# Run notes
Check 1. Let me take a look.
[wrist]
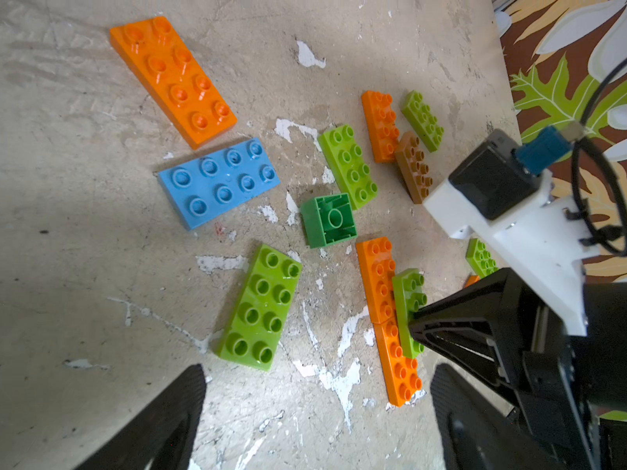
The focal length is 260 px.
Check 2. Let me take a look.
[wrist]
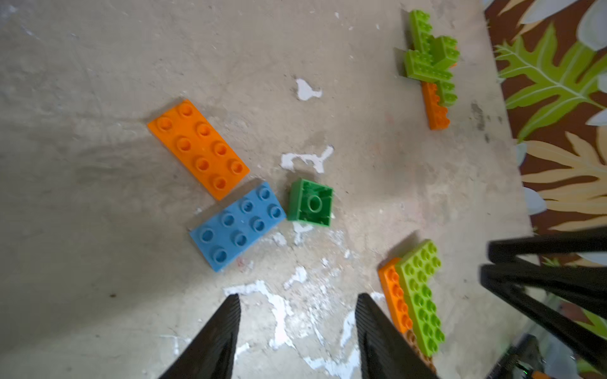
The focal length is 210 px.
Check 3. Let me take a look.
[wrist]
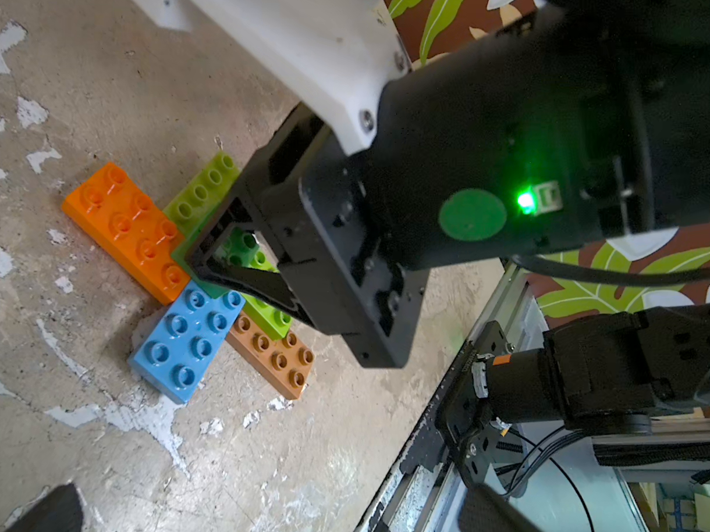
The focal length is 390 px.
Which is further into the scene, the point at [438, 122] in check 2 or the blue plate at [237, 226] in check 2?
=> The point at [438, 122] in check 2.
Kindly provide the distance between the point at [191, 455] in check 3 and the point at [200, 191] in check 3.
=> ~13.0 cm.
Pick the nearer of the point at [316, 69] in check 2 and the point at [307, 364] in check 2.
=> The point at [307, 364] in check 2.
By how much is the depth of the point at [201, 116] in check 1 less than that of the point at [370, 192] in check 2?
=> 8.6 cm.
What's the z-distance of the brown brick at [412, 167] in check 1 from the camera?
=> ~25.2 cm.
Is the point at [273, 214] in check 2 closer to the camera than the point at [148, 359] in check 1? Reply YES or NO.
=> NO.
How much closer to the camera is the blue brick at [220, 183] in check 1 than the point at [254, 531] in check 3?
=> 3.9 cm.
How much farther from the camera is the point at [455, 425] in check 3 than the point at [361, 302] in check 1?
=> 15.5 cm.
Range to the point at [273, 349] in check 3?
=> ~22.6 cm.
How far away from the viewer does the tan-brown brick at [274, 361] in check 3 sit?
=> ~22.2 cm.
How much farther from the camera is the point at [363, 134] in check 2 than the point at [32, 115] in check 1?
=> 12.1 cm.
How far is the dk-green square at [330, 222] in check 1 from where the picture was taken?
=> ~18.1 cm.
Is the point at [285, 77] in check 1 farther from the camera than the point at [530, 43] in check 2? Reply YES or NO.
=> NO.
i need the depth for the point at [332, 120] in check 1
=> ~22.6 cm.
